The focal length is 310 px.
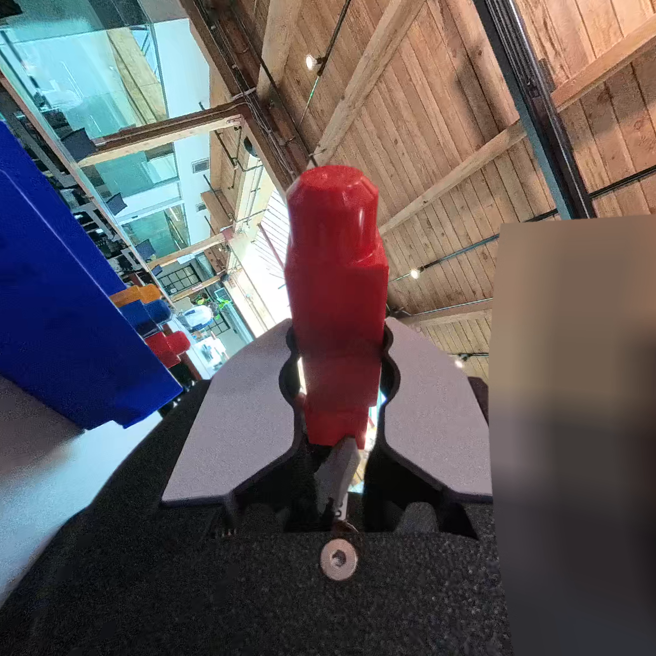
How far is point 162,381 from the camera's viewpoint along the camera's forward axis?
354 mm

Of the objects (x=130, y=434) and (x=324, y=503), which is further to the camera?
(x=130, y=434)

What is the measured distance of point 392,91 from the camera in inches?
119.44

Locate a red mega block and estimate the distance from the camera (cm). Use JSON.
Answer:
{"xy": [335, 276], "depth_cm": 9.7}

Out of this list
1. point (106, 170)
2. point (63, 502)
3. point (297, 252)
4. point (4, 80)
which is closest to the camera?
point (297, 252)

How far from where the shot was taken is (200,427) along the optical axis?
78 mm

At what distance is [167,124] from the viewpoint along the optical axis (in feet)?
13.786

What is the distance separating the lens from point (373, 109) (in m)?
3.336

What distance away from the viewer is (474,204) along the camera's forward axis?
287.0 cm

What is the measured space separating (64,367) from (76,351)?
0.020m

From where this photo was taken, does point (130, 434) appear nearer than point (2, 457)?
No

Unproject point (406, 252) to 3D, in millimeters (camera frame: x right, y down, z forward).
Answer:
(1004, -940, 3956)

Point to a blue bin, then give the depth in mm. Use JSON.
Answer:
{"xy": [35, 292], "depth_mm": 250}

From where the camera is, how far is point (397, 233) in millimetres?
3915

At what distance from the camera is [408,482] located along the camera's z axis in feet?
0.217

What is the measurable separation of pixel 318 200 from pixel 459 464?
7.4 cm

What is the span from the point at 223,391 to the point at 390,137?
151.61 inches

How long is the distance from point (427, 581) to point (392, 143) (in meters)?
3.877

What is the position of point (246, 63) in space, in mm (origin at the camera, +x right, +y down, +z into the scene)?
(-1129, -3697, 4621)
